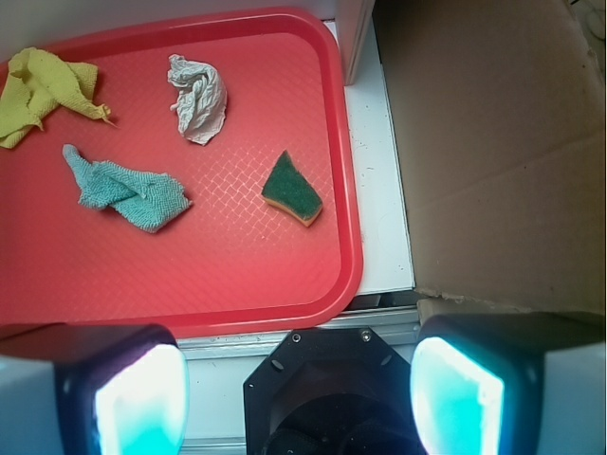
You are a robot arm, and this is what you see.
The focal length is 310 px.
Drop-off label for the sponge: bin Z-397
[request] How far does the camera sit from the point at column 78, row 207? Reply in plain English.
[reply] From the viewpoint of this photo, the point at column 78, row 207 is 0.294 m away.
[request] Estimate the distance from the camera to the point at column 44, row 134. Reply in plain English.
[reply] The depth of the point at column 44, row 134 is 0.302 m.
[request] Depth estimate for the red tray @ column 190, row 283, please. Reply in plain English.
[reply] In camera coordinates, the red tray @ column 190, row 283 has a depth of 0.283 m.
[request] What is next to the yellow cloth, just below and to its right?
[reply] A teal cloth is below and to the right of the yellow cloth.
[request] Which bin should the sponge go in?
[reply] Bin Z-397
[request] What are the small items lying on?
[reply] They are lying on a red plastic tray with a raised rim.
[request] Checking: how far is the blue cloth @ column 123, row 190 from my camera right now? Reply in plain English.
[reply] The blue cloth @ column 123, row 190 sits 0.268 m from the camera.
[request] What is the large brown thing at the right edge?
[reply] Cardboard, likely a box
